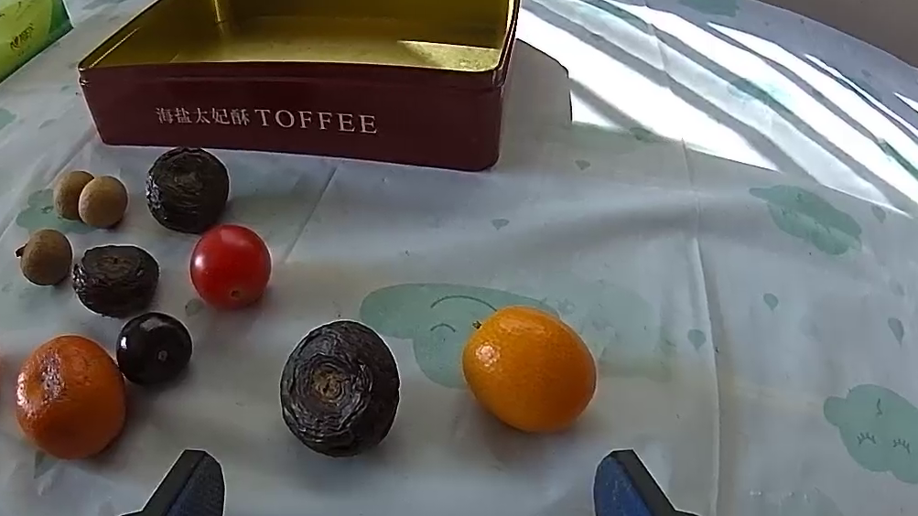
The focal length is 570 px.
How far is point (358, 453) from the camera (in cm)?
16.1
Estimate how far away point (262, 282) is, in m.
0.202
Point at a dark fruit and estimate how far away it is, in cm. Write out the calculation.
Position in the image: (339, 381)
Opposite edges: (340, 321), (340, 456)
Size in the image = 456 - 321 = 135 px
True size ≈ 4.0 cm
Depth = focal length · true size / size in the image = 570 · 4.0 / 135 = 16.9 cm
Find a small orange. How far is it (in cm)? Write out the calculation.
Position in the image: (532, 372)
Opposite edges: (476, 329), (583, 410)
Size in the image = √((583 - 476)² + (410 - 329)²) = 134 px
True size ≈ 4.0 cm
Depth = focal length · true size / size in the image = 570 · 4.0 / 134 = 17.0 cm
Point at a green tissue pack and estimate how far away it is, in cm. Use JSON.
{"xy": [18, 13], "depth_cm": 36.5}
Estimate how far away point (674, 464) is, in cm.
16.3
